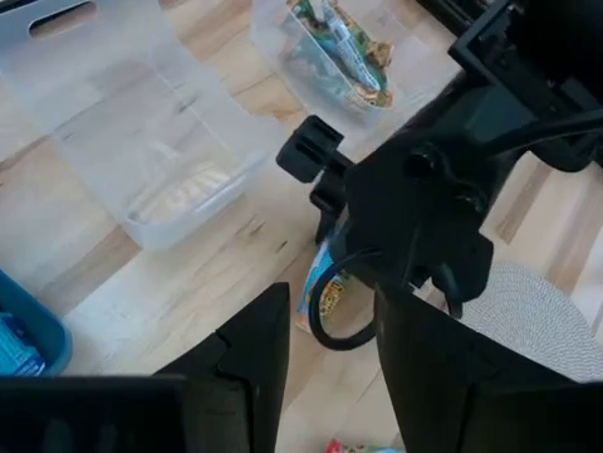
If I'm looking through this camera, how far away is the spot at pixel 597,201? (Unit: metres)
0.519 meters.
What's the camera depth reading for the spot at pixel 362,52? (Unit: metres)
0.440 meters.
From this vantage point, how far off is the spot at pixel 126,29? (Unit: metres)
0.401 meters.
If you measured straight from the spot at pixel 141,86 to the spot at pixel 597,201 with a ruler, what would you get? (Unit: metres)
0.558 meters.
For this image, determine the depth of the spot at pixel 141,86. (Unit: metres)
0.385 meters.
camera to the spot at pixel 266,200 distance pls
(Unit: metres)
0.383 meters.
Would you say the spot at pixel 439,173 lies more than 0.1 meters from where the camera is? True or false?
True.
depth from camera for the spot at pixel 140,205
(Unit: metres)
0.345 meters.
